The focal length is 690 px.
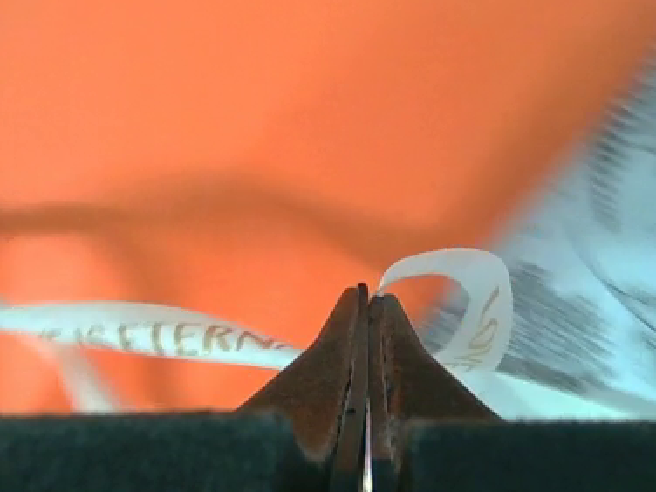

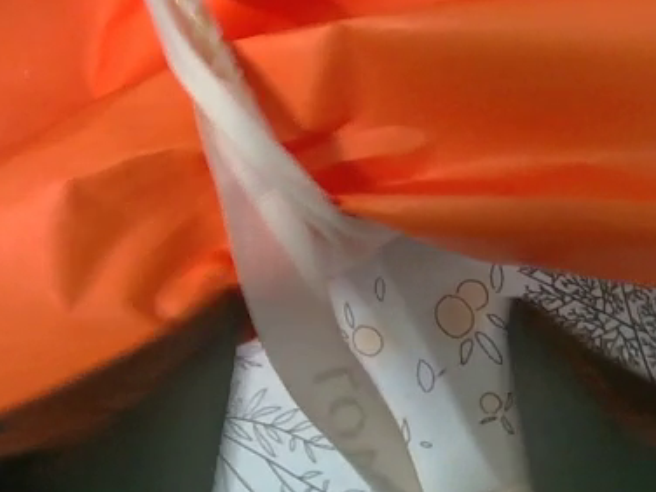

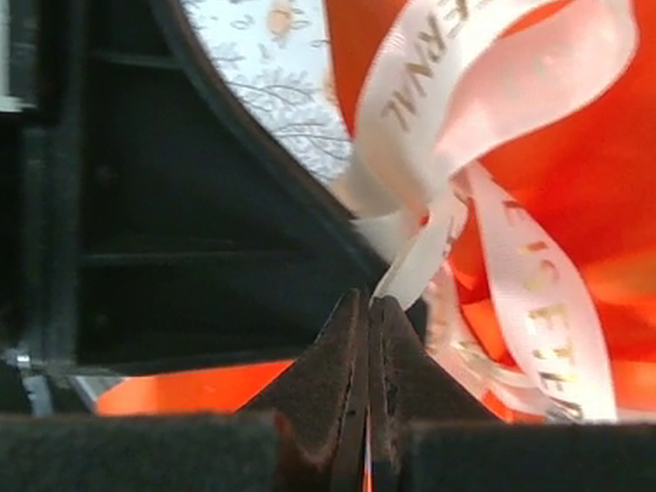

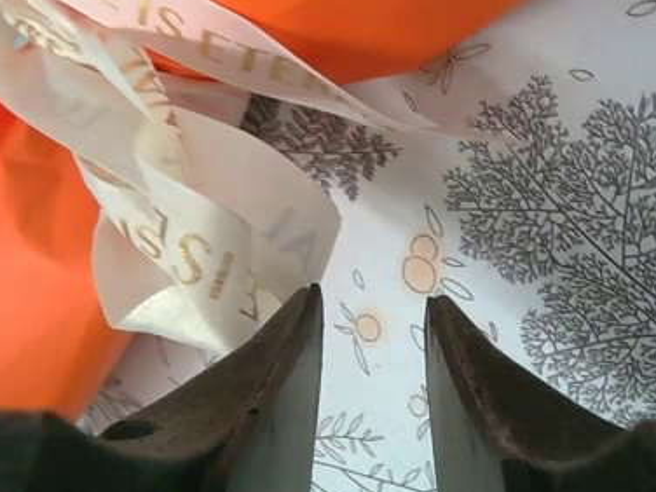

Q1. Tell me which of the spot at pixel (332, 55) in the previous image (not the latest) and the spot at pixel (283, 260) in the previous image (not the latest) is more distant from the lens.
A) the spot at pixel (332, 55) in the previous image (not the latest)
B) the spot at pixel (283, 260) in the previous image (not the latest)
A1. A

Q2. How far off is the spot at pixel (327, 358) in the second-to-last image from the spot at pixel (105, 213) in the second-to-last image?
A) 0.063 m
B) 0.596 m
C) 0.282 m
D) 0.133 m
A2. A

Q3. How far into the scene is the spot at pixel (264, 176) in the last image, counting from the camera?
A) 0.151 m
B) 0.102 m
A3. A

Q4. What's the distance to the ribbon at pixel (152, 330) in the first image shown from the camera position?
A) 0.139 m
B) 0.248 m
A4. B

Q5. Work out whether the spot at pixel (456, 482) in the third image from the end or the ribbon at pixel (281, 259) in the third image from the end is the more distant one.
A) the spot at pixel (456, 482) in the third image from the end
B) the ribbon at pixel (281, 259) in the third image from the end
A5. A

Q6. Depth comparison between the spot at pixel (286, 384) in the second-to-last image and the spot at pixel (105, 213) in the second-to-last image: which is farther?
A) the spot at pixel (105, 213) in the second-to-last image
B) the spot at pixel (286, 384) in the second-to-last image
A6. A

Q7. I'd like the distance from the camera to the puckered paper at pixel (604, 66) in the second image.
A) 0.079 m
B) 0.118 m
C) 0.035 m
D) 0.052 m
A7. B

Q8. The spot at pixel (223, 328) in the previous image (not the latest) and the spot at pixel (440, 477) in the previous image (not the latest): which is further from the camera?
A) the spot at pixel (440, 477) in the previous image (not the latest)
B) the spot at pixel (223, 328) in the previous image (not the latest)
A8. B

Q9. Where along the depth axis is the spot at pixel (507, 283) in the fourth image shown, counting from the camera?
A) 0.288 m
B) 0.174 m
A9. B

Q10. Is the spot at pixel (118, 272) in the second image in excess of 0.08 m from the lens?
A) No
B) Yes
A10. B

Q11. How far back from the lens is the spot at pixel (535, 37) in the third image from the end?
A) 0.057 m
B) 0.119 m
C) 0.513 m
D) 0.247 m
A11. B

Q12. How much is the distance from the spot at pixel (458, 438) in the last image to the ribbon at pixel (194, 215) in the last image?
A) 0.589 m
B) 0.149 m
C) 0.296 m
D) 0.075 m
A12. D

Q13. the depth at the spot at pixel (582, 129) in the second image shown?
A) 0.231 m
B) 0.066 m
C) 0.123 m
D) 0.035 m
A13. C

